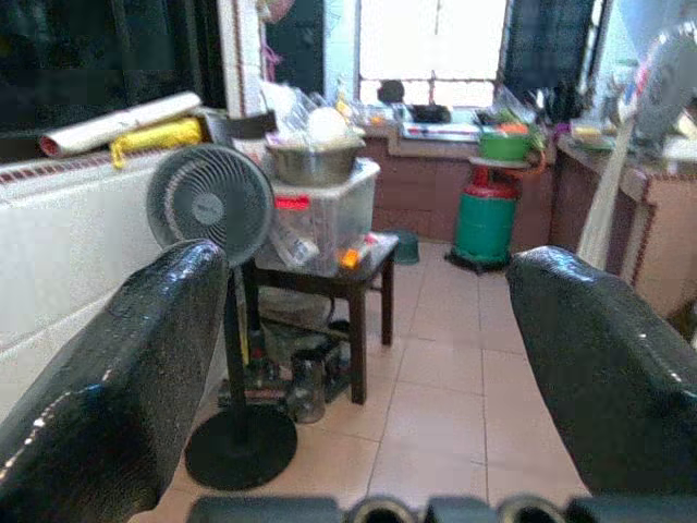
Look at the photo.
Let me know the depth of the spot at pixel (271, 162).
115.7 cm
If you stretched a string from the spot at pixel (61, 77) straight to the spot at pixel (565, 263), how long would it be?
102.5 cm
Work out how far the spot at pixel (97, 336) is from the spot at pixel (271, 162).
113.5 cm
